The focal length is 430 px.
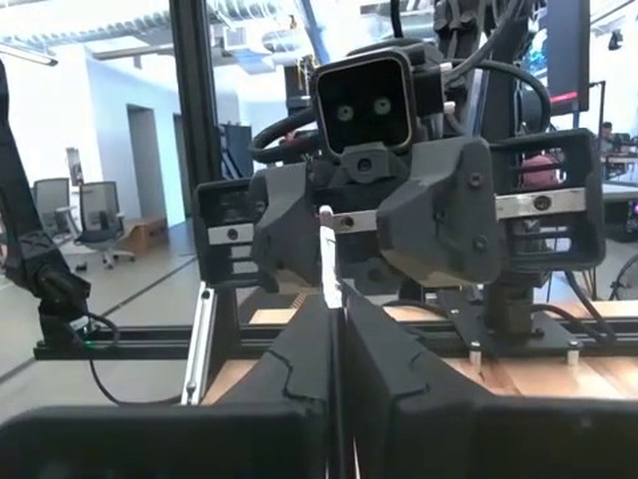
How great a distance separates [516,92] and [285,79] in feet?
15.524

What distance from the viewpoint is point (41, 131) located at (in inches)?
168.29

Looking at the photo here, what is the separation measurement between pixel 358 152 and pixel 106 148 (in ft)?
16.461

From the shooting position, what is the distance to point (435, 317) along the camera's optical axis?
61.0cm

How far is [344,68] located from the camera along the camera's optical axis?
0.206 meters

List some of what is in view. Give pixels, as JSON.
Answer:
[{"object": "thin brush", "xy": [327, 253]}]

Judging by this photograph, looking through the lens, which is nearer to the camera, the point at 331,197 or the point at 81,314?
the point at 331,197

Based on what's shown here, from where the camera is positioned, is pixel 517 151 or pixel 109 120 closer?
pixel 517 151

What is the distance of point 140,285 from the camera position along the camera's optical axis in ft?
11.429

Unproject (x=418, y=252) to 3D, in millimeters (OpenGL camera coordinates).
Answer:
(33, -4, -146)

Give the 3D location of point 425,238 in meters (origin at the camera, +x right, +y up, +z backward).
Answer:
(0.037, 0.000, -0.151)

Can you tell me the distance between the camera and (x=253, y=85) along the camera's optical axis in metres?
4.796

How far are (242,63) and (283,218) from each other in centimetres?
502.5

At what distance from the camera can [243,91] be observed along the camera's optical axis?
4.774 metres

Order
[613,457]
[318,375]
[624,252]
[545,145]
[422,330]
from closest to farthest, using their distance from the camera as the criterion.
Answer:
[613,457], [318,375], [545,145], [422,330], [624,252]

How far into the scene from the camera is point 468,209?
0.567ft

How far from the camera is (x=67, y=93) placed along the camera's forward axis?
4292mm

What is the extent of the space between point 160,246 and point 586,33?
183.05 inches
